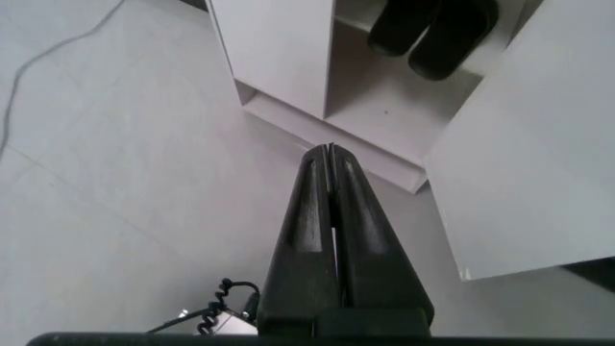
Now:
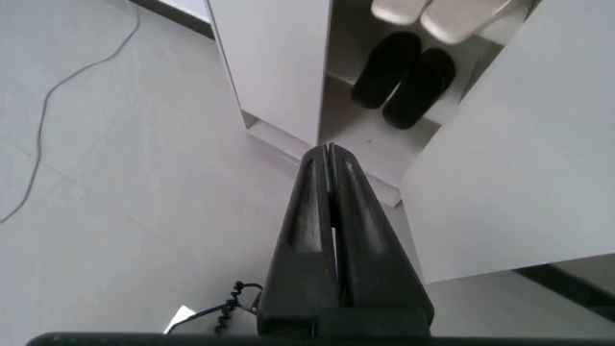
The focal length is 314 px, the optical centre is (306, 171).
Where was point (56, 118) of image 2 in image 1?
[27, 98]
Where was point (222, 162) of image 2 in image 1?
[214, 144]
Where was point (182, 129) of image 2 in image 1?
[169, 108]
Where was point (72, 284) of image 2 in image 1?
[35, 286]
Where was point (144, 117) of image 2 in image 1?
[127, 96]
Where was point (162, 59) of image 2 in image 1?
[149, 33]
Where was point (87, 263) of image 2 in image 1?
[54, 261]
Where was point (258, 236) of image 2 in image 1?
[256, 228]
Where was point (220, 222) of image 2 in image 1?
[211, 212]
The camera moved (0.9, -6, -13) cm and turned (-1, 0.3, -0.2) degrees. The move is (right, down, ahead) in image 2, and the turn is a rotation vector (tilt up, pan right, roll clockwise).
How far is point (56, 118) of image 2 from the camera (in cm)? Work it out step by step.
Match in image 1: (27, 98)
Lens distortion: small
Corrected for the turn = (27, 98) rotated by (1, -0.3, 0.2) degrees = (23, 91)
Parallax in x = 23 - 56 = -33 px
Pixels from centre = 23 - 306 = -283 px
Depth = (focal length * move right - pixels from centre * move ahead) / parallax = (314 * 0.9 - (-283) * (-13)) / (-33) = (282.6 - 3679) / (-33) = -3396.4 / (-33) = 102.9 cm
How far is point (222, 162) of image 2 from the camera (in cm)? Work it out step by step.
Match in image 1: (214, 144)
Lens distortion: small
Corrected for the turn = (214, 144) rotated by (1, -0.3, 0.2) degrees = (212, 138)
Parallax in y = 138 - 162 = -24 px
Pixels from centre = 138 - 171 = -33 px
Depth = (focal length * move down - pixels from centre * move ahead) / parallax = (314 * (-6) - (-33) * (-13)) / (-24) = (-1884 - 429) / (-24) = -2313 / (-24) = 96.4 cm
